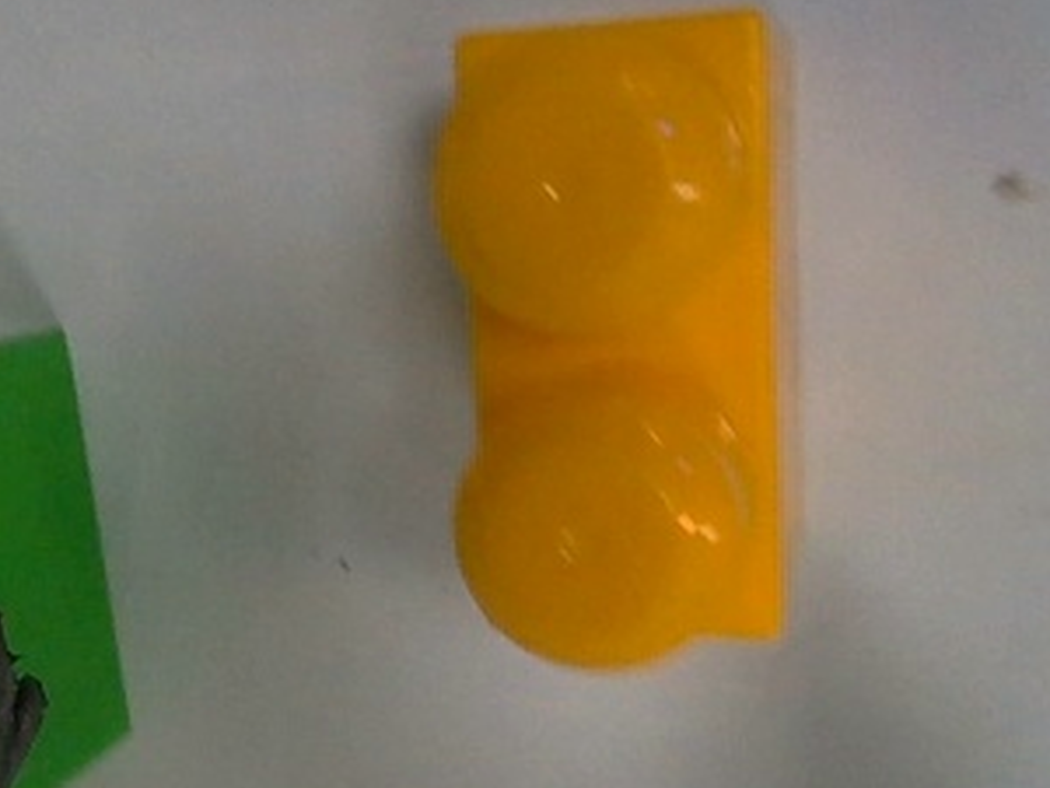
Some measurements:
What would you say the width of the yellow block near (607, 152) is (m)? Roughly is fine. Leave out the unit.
0.03
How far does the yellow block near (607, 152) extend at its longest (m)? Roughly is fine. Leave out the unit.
0.06
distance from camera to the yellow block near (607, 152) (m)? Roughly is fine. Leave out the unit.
0.13
